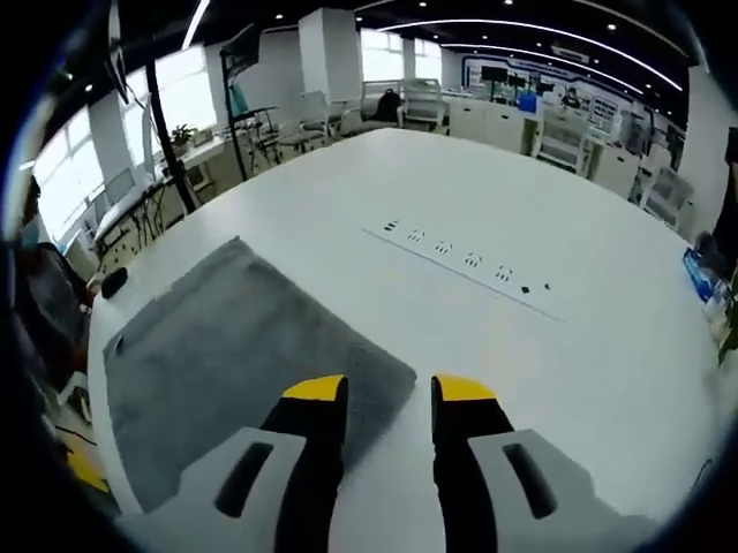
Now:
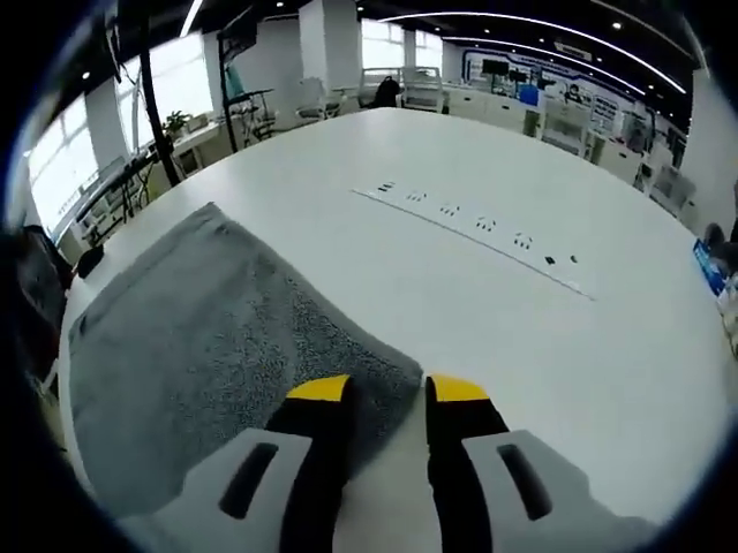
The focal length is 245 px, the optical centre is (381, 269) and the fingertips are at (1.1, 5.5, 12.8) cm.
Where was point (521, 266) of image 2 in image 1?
[502, 297]
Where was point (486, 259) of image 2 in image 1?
[472, 293]
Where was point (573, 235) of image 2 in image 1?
[555, 265]
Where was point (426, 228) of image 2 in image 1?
[422, 266]
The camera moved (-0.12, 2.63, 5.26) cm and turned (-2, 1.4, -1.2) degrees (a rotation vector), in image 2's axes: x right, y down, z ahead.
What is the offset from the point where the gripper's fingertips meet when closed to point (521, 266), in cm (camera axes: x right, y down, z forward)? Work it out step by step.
In image 1: (502, 297)
Lens distortion: too large to triangulate
Estimated depth ≈ 18.6 cm
Right of the camera ≈ 12.1 cm
Down from the camera ≈ -0.2 cm
From the fingertips = (right, down, depth) - fingertips = (12.1, -0.2, 18.6) - (1.1, 5.5, 12.8) = (11.0, -5.7, 5.8) cm
Is that point where the fingertips would close? no
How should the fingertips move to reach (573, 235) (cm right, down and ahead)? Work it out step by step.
In image 1: (555, 265)
Lens distortion: too large to triangulate
Estimated depth ≈ 21.7 cm
Right of the camera ≈ 22.4 cm
Down from the camera ≈ -3.9 cm
From the fingertips = (right, down, depth) - fingertips = (22.4, -3.9, 21.7) - (1.1, 5.5, 12.8) = (21.3, -9.4, 8.9) cm
Is that point where the fingertips would close? no
